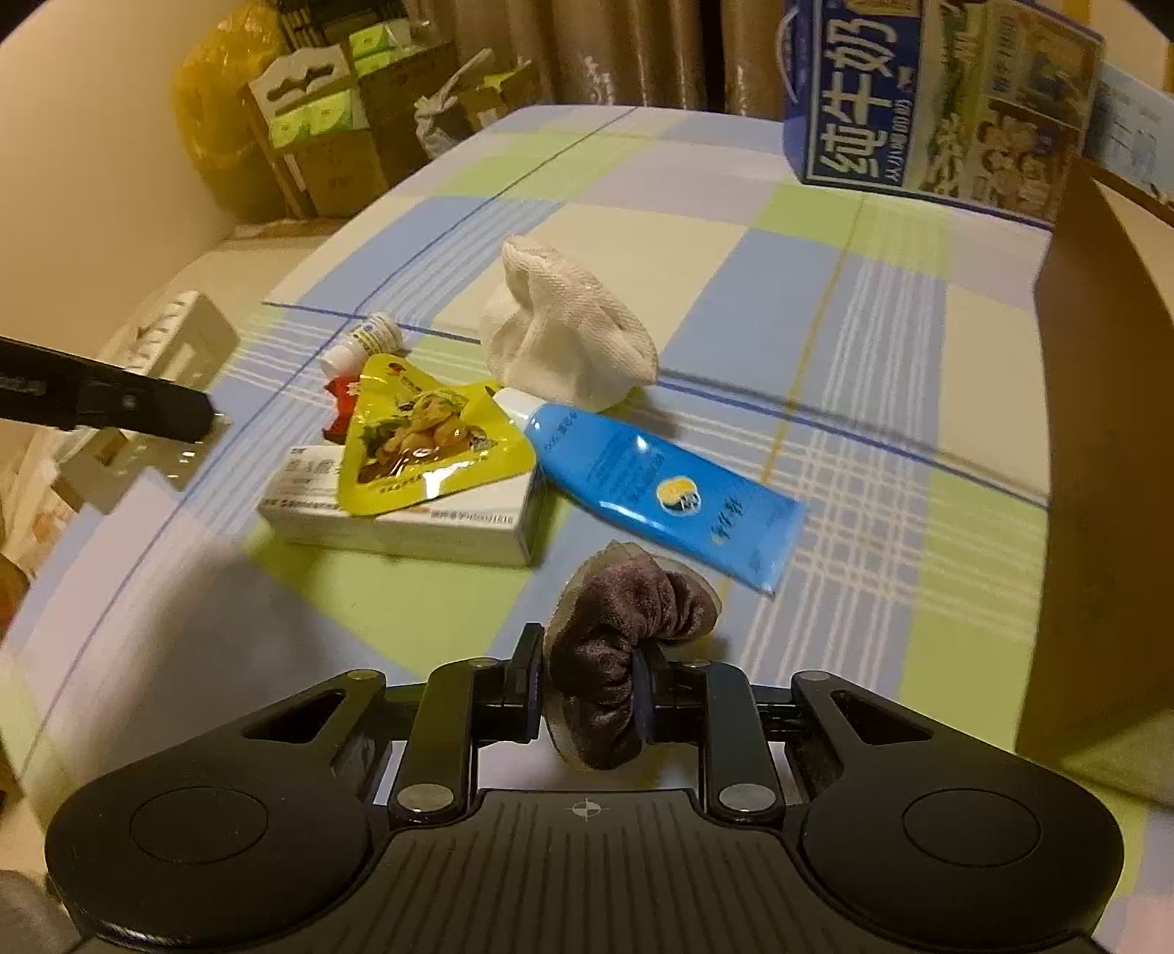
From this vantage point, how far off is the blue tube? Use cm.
22.4
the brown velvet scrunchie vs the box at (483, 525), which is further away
box
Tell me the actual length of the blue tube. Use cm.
12.1
